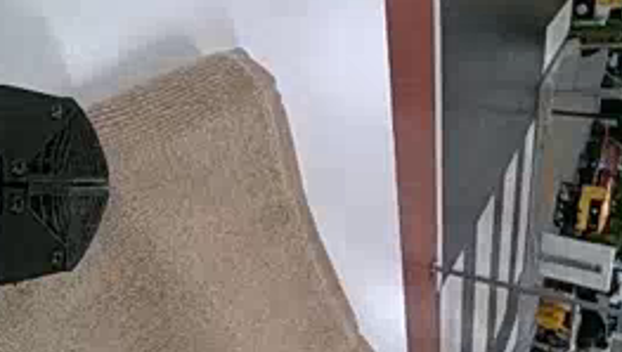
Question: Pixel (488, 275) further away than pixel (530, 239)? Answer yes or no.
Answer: No

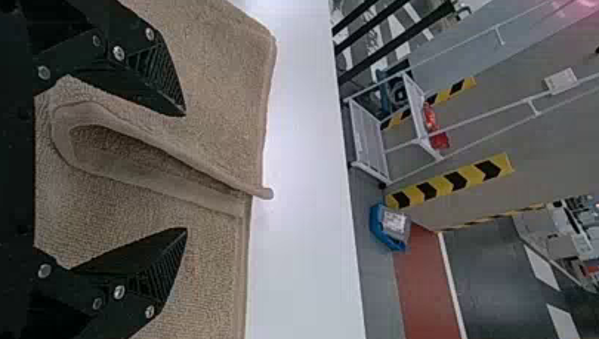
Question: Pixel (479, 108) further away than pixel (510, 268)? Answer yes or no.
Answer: No

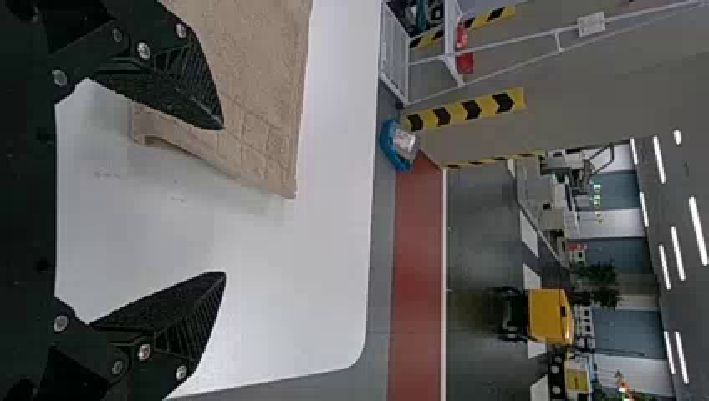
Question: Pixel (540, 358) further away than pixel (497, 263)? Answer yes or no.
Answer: Yes

